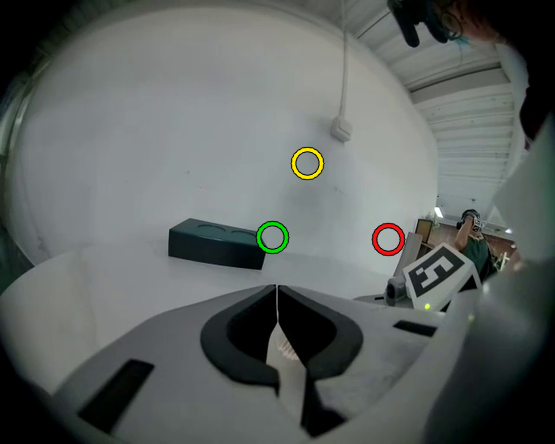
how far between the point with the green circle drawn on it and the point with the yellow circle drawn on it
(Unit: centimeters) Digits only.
31.2

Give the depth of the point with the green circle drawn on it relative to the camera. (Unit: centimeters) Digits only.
48.7

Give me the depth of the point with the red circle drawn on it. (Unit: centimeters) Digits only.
74.6

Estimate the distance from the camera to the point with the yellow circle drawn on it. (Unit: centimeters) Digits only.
47.1

